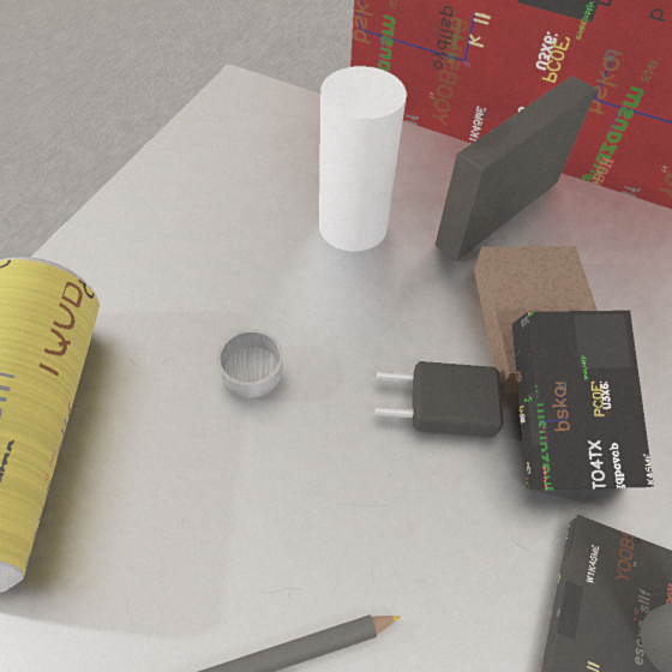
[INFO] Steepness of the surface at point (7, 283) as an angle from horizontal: 2°
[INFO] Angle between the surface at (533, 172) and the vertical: 0°
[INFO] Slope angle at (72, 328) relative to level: 68°
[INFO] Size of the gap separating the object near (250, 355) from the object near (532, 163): 4.5 inches
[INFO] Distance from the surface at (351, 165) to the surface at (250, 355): 4.1 inches
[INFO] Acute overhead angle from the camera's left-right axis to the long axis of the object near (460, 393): 4°
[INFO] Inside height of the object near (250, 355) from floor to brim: 0.5 inches
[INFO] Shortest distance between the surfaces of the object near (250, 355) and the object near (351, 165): 3.0 inches
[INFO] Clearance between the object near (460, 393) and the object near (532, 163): 3.0 inches
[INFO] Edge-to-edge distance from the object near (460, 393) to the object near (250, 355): 1.8 inches
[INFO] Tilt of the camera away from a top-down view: 34°
